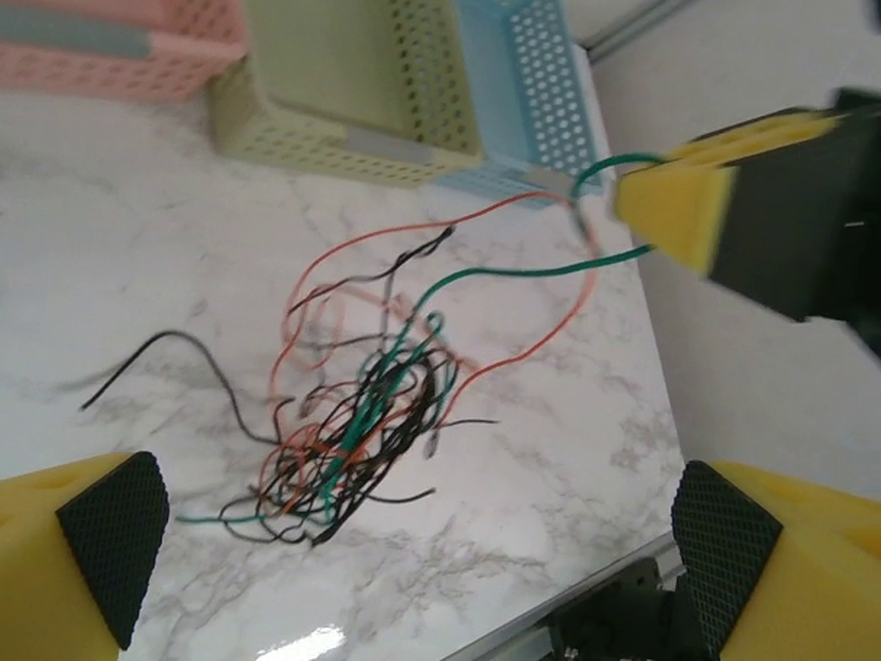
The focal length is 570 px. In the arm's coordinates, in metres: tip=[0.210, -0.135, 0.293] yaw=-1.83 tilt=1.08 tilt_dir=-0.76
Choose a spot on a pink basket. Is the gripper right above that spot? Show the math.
Pink basket: pixel (180, 2)
Where the gripper would land: (65, 511)
Gap right in the picture ≈ -0.007 m, ignoring height (the point only appears right of the landing spot because of the viewpoint)
Gap up in the picture ≈ 0.332 m
Picture right, in the arm's axes = (cos(yaw), sin(yaw)) = (cos(-1.83), sin(-1.83)) = (-0.256, -0.967)
Picture up, in the arm's axes = (-sin(yaw), cos(yaw)) = (0.967, -0.256)
Move = gap right × picture right + gap up × picture up = -0.007 × (-0.256, -0.967) + 0.332 × (0.967, -0.256) = (0.323, -0.078) m
New position = tip + move = (0.210, -0.135) + (0.323, -0.078) = (0.533, -0.213) m
Length of the move = √(0.323² + (-0.078)²) = 0.332 m
Lined up (within 0.02 m)? 0.332 ≥ 0.02, so no
